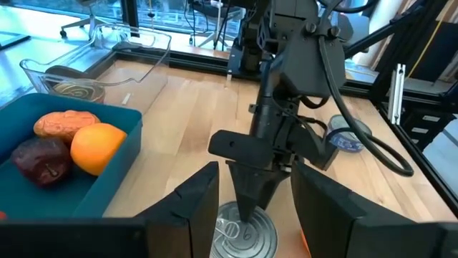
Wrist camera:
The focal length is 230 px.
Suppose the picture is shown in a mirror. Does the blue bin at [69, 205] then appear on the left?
no

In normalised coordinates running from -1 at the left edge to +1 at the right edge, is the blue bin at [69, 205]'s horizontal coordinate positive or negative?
negative

